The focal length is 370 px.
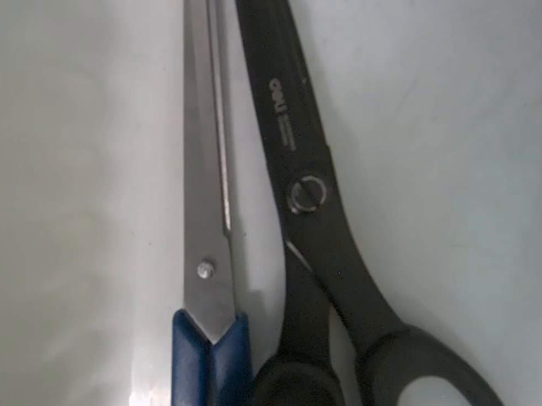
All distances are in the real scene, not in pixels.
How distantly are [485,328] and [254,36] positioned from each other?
0.087 m

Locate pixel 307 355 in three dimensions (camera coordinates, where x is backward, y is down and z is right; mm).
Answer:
(-89, 34, 8)

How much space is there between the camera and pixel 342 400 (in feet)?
0.287

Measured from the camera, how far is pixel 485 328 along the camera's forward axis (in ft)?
0.321

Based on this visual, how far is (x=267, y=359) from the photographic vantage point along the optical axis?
0.090 meters

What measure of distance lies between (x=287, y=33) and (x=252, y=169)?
0.029 m

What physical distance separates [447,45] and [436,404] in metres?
0.079

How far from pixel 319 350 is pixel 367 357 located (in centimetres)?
1.1

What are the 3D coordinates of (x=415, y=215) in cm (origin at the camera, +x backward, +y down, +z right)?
(-9.6, 0.3, 3.4)

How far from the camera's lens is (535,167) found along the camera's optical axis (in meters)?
0.093

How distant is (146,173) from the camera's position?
3.87 inches

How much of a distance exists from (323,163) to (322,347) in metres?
0.041

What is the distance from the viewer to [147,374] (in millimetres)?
105

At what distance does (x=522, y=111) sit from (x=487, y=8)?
0.022 meters

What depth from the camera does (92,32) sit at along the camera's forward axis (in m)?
0.087

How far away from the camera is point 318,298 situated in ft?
0.290

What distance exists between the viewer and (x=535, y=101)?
3.60 inches

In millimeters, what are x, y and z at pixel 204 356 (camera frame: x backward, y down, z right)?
(-89, 36, -17)
